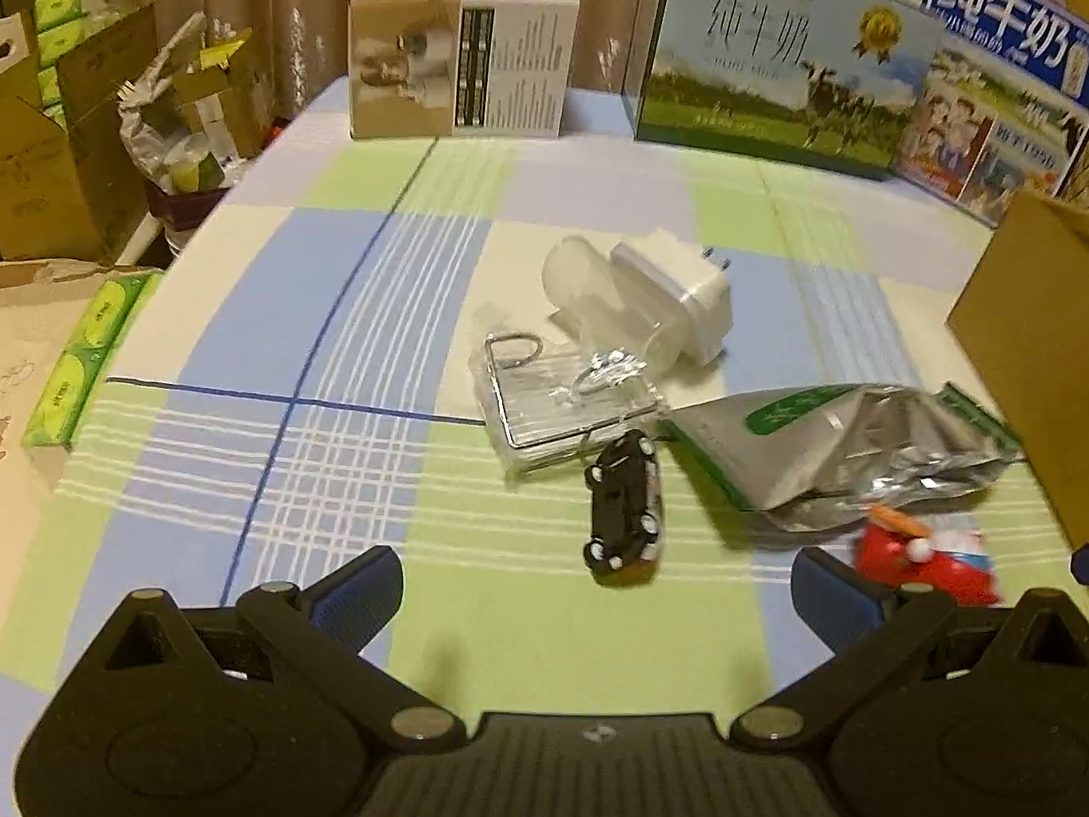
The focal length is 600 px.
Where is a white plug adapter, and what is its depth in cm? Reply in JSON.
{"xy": [686, 300], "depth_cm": 27.0}
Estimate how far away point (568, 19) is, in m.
0.395
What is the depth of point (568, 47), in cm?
41.4
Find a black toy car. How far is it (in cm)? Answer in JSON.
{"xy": [624, 508], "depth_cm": 23.1}
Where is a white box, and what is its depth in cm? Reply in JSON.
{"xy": [462, 56], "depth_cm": 40.2}
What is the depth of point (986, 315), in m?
0.351
